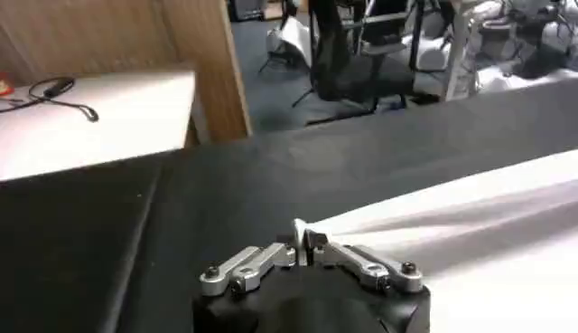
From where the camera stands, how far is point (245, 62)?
143.88 inches

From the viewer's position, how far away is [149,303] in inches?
11.82

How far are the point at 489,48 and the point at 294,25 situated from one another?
1958 millimetres

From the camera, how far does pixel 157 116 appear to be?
0.694m

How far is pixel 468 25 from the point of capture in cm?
159.8

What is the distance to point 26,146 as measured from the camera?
0.635m

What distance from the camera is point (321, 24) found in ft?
5.147

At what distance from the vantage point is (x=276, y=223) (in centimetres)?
37.0

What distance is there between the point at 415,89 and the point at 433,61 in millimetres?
492

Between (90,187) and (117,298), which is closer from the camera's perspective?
(117,298)

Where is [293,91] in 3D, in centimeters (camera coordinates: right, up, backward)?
(6.6, 70.0, -278.6)

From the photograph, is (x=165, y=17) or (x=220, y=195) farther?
(x=165, y=17)

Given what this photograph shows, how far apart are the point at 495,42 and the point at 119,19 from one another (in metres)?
3.163

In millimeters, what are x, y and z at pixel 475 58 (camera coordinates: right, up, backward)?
(1817, 1044, -2851)

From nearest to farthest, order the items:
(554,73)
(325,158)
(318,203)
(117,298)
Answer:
(117,298)
(318,203)
(325,158)
(554,73)

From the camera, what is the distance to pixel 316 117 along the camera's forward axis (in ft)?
7.670

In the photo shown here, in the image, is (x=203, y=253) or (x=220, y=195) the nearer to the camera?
(x=203, y=253)

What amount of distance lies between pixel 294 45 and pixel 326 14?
186.5cm

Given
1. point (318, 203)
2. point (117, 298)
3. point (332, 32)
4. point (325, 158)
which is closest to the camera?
point (117, 298)

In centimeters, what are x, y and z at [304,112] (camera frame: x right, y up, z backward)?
(14.5, 43.9, -242.1)

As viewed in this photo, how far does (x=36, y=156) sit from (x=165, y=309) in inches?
20.10

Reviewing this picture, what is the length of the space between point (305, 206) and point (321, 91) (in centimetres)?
140.2

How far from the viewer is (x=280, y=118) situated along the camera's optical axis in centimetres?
238.9
